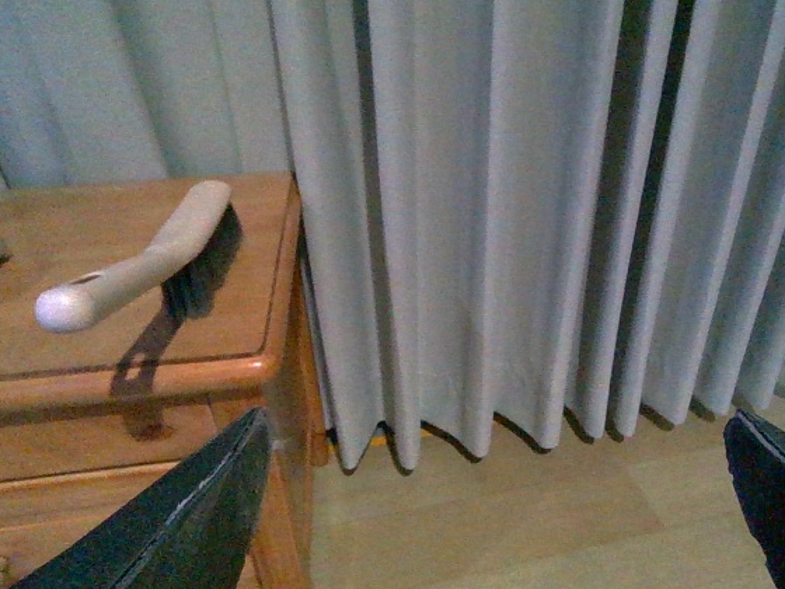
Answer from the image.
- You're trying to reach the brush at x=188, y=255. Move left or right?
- Left.
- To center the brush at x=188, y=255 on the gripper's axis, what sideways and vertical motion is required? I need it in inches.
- Left by 8.2 in / down by 4.4 in.
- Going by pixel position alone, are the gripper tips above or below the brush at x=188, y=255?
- Below.
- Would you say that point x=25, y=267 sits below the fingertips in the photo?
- No.
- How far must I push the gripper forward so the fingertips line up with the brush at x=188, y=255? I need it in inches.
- Approximately 12.2 in.
